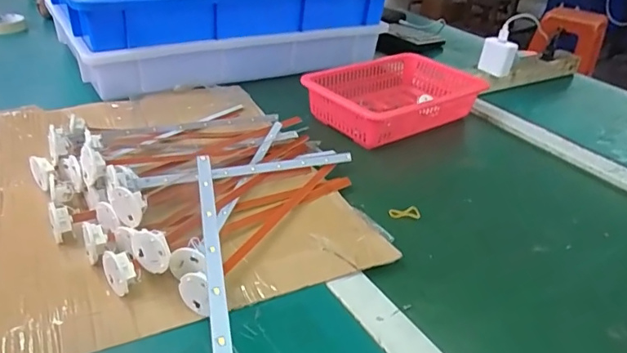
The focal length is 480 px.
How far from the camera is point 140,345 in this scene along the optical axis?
36.1 cm

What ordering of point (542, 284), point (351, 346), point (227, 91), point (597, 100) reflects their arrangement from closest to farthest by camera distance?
point (351, 346) → point (542, 284) → point (227, 91) → point (597, 100)

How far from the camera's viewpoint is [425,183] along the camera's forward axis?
0.61 metres

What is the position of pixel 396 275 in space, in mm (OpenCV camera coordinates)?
(77, 93, 456)

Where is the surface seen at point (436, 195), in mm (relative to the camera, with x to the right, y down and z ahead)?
(144, 23, 585)

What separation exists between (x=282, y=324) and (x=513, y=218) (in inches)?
12.29

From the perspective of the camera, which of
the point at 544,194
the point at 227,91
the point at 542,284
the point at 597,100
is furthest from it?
the point at 597,100

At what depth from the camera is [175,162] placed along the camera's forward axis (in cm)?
52.9

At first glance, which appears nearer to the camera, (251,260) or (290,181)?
(251,260)

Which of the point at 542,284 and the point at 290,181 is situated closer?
the point at 542,284

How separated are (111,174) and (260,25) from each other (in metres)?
0.44

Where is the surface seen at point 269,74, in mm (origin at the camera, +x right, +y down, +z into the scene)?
(-80, -178, 851)

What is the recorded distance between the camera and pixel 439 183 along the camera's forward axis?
61.3cm

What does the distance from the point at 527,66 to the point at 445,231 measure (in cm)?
53.4

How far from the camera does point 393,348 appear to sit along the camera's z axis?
381 mm

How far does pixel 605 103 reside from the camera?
88.4 centimetres

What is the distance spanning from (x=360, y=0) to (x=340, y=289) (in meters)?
0.62

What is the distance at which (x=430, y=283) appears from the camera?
0.46 meters

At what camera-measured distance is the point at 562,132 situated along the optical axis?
0.77 meters

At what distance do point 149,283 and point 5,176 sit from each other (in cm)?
27.8

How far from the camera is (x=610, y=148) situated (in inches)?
28.66

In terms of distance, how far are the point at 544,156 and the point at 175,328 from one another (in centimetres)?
56.7

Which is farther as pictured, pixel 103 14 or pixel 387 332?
pixel 103 14
